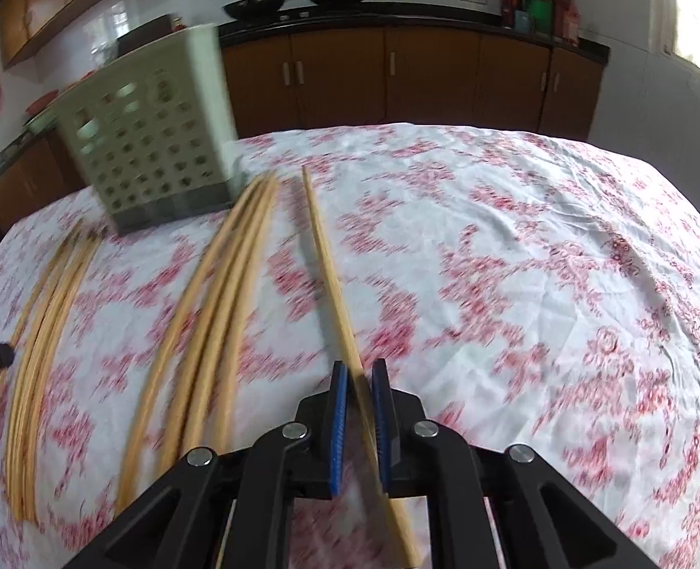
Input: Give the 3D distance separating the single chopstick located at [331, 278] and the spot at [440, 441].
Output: About 11.0 cm.
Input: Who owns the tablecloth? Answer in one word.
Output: Unknown
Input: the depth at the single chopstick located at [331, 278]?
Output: About 16.6 cm.
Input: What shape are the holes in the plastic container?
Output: The holes are round.
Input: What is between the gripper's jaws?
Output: It is a thin wooden stick, like a chopstick.
